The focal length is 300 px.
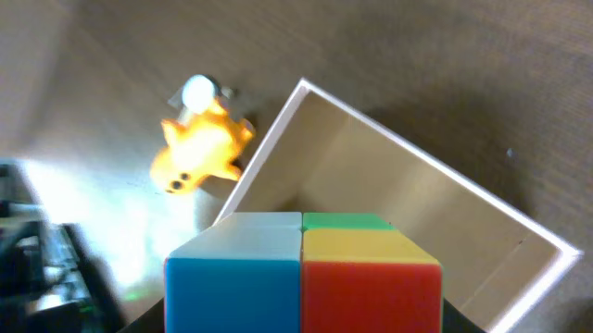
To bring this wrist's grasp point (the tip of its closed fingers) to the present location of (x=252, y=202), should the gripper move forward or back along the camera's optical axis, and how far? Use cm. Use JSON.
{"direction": "forward", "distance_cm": 17.5}

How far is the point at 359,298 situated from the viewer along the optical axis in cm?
5.9

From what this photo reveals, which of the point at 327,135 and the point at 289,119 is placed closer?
the point at 289,119

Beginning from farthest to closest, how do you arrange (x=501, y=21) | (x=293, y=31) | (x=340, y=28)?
(x=293, y=31)
(x=340, y=28)
(x=501, y=21)

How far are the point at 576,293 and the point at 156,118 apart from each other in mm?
529

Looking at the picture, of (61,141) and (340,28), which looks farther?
(61,141)

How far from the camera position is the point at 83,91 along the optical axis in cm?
62.1

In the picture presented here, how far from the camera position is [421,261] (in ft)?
0.197

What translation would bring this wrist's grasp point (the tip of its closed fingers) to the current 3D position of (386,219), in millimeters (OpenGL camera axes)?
(87, -16, -187)

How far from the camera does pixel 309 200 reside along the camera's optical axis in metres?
0.326

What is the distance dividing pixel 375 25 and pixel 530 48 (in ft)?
0.450

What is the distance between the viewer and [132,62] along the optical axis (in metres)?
0.538

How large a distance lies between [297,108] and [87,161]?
533 millimetres

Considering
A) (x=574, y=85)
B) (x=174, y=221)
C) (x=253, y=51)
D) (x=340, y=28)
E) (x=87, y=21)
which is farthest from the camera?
(x=87, y=21)

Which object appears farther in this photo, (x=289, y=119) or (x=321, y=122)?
(x=321, y=122)

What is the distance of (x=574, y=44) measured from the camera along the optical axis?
0.745 ft

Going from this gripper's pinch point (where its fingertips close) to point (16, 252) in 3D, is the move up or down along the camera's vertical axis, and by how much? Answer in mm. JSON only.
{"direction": "down", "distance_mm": 50}

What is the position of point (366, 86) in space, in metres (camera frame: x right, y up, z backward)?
(0.075, 0.081, -0.309)

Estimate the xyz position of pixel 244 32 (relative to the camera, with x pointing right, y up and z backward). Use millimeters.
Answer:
(-67, 180, -406)

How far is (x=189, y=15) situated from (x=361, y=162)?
0.371m

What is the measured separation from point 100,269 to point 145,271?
126 mm

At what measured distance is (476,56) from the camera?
0.852 ft

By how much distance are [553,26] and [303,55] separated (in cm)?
22.7

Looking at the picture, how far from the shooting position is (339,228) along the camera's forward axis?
9.1 centimetres

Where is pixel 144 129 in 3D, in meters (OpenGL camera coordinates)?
(-0.248, 0.059, -0.496)

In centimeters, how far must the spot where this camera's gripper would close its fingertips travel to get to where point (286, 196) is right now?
21.8

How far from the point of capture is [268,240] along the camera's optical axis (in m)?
0.074
